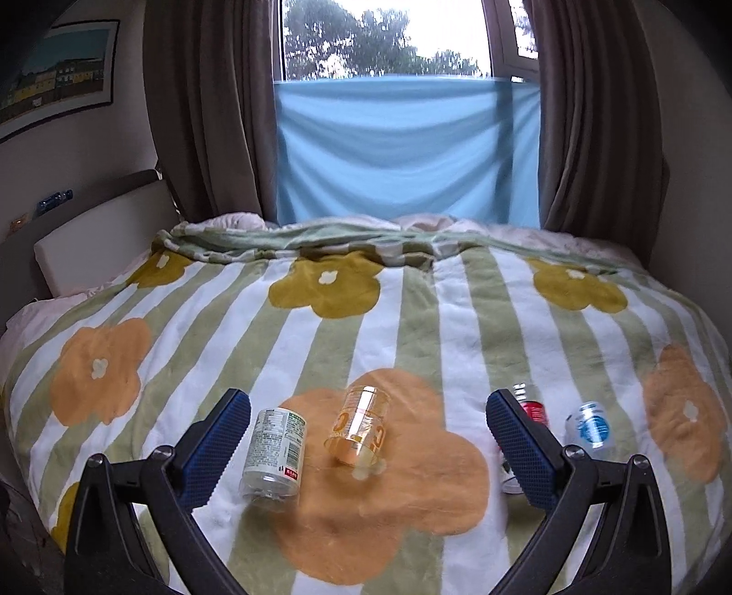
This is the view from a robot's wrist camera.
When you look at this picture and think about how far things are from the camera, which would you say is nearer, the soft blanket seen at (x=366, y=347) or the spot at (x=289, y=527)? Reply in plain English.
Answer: Closer: the spot at (x=289, y=527)
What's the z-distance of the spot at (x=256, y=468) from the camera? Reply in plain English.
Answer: It's roughly 231 mm from the lens.
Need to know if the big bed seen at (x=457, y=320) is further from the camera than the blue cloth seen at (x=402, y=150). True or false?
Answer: False.
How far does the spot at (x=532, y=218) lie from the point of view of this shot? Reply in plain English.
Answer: I'd estimate 1001 mm.
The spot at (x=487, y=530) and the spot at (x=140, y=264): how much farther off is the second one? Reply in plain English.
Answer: 475 mm, approximately.
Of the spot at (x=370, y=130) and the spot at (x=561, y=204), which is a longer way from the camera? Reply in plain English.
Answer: The spot at (x=370, y=130) is the more distant one.
